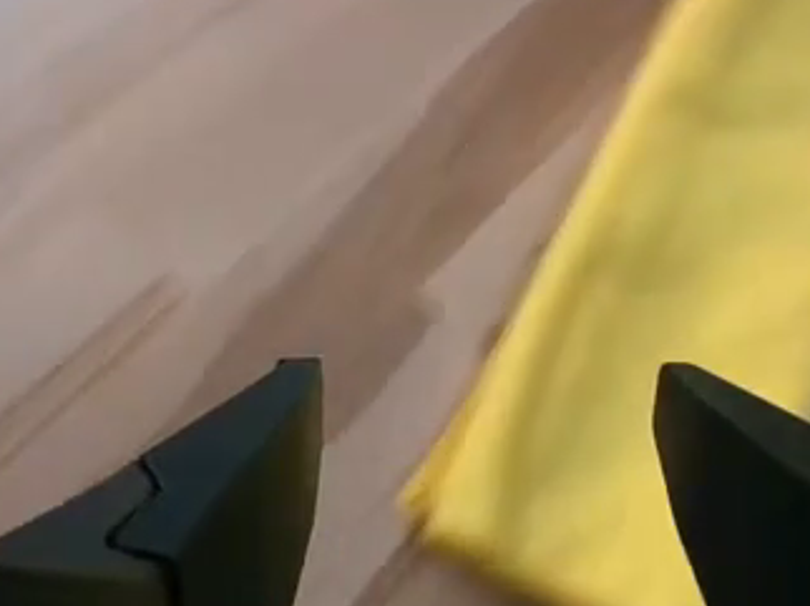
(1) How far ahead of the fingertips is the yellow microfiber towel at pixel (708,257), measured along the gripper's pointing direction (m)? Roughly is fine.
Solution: 0.14
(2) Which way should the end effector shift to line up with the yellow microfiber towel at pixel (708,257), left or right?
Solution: right
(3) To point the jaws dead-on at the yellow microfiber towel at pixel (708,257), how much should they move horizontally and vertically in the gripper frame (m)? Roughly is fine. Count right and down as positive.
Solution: [0.08, 0.03]
